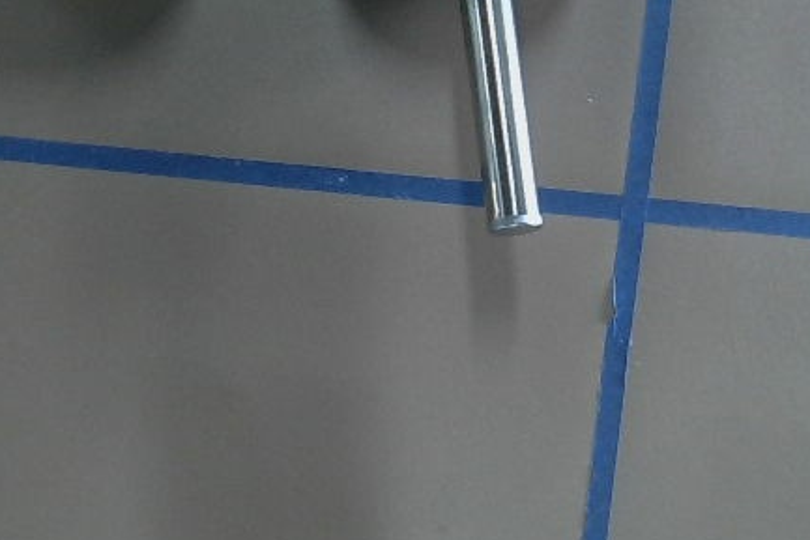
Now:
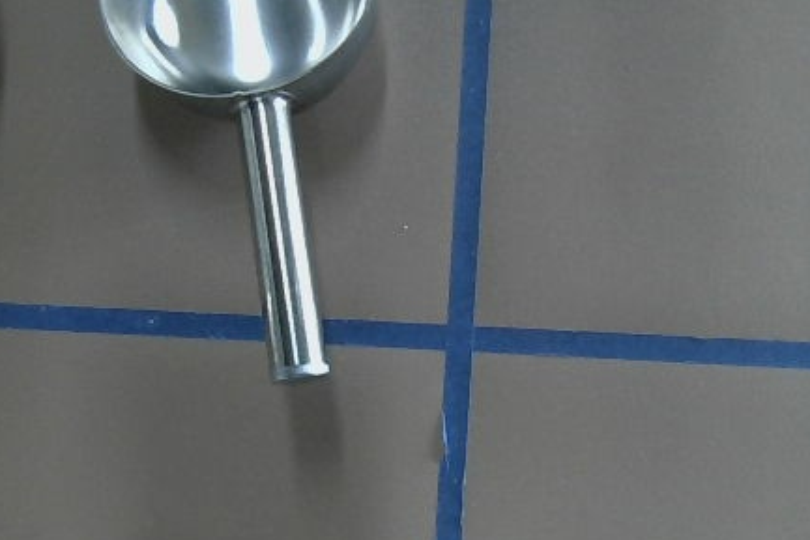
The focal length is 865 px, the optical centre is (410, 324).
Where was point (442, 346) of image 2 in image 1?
[617, 216]
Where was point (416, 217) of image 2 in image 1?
[600, 91]
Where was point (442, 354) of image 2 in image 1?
[616, 223]
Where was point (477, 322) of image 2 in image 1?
[652, 194]
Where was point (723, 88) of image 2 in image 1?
out of view
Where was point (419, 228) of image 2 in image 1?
[603, 102]
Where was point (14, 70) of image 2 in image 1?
out of view
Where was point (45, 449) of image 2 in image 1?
[236, 295]
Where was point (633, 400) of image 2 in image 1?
[793, 274]
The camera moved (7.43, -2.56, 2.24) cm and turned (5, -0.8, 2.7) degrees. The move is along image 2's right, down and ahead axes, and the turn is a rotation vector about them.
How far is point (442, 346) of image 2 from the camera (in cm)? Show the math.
Same point in image 1: (617, 216)
Lens distortion: small
With the camera's turn undone = (617, 216) rotated by (-5, 0.8, -2.7) degrees = (625, 282)
Shift in x = 625 - 442 = 183 px
Pixels from centre = 625 - 410 = 215 px
Depth = (focal length · move right - pixels from centre · move ahead) / shift = (865 · 7.43 - 215 · 2.24) / 183 = (6426.95 - 481.6) / 183 = 5945.35 / 183 = 32.5 cm
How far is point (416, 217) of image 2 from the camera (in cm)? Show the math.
Same point in image 1: (600, 91)
Lens distortion: small
With the camera's turn undone = (600, 91) rotated by (-5, 0.8, -2.7) degrees = (600, 161)
Shift in x = 600 - 416 = 184 px
Pixels from centre = 600 - 410 = 190 px
Depth = (focal length · move right - pixels from centre · move ahead) / shift = (865 · 7.43 - 190 · 2.24) / 184 = (6426.95 - 425.6) / 184 = 6001.35 / 184 = 32.6 cm
